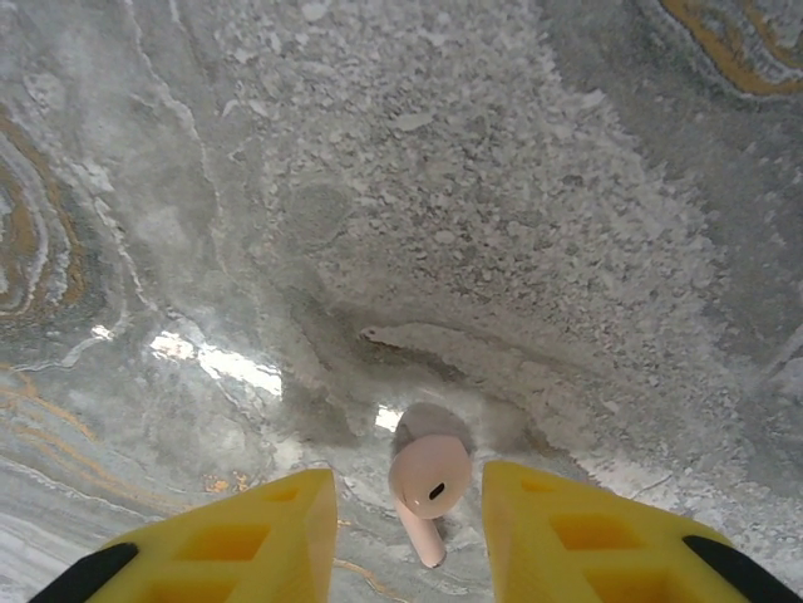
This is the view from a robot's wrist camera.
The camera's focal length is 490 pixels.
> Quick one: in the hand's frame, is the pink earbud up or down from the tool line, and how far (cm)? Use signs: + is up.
0.1
